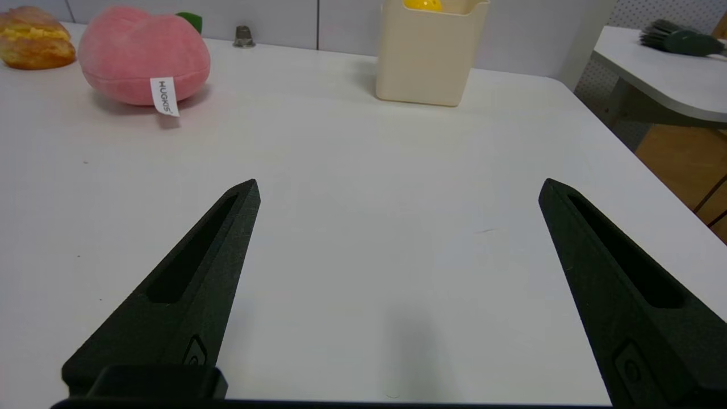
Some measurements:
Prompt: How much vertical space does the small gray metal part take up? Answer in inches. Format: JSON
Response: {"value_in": 1.0}

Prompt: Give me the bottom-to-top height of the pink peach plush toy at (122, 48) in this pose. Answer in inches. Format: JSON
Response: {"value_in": 3.3}

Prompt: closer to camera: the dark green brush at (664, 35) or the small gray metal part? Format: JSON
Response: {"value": "small gray metal part"}

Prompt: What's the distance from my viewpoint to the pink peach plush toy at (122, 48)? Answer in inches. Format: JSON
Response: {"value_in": 13.5}

